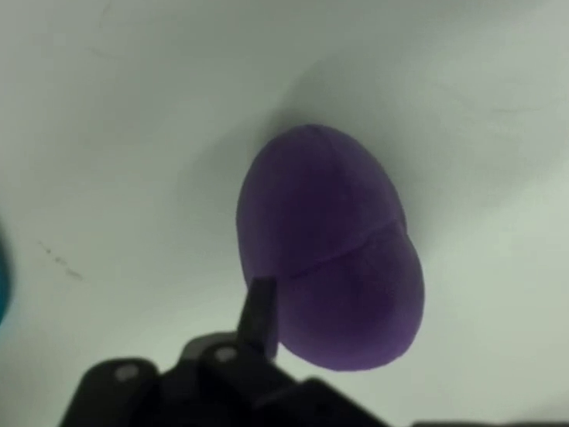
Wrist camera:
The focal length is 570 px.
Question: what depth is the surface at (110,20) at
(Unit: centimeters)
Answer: Somewhere near 22.5 centimeters.

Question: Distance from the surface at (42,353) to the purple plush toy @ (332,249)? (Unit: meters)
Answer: Just about 0.176 meters.

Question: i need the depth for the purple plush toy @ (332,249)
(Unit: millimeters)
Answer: Somewhere near 175 millimeters.

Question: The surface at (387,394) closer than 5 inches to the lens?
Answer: no

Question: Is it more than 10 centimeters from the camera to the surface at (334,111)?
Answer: yes

